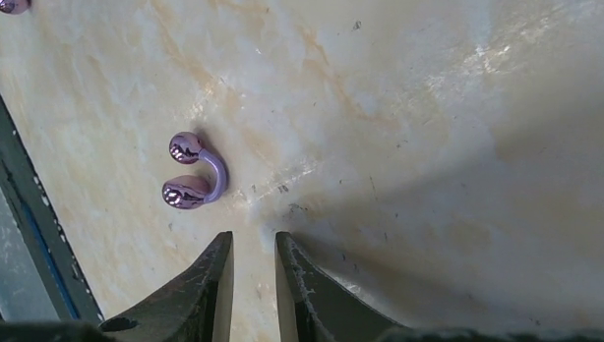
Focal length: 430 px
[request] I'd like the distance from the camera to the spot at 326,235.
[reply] approximately 0.136 m
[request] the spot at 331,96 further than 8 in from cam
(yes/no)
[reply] no
